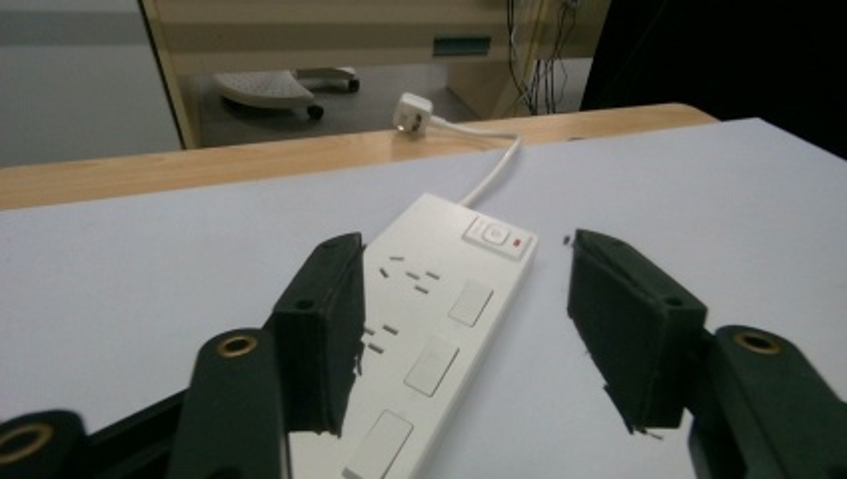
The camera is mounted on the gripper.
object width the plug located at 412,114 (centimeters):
3
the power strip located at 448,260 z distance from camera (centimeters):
25
